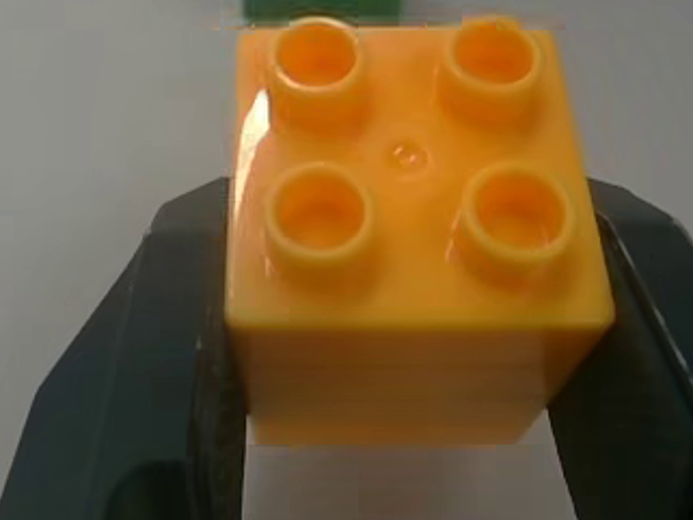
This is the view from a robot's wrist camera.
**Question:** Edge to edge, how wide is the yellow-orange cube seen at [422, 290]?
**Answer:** 32 mm.

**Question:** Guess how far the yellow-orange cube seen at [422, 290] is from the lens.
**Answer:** 71 mm.

